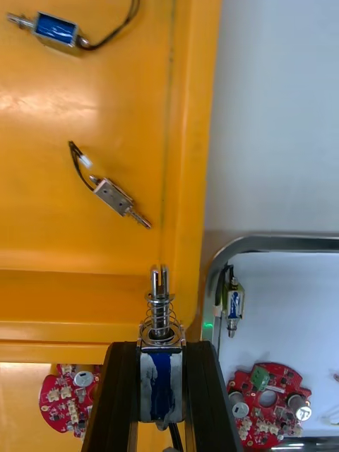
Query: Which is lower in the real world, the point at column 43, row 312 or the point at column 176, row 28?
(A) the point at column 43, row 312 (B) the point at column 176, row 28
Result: B
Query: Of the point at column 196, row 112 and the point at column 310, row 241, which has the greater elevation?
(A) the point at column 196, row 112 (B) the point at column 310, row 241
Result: A
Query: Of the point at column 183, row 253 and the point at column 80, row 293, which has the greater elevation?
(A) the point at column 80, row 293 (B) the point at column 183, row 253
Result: B
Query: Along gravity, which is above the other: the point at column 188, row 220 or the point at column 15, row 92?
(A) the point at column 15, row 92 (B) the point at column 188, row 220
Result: B
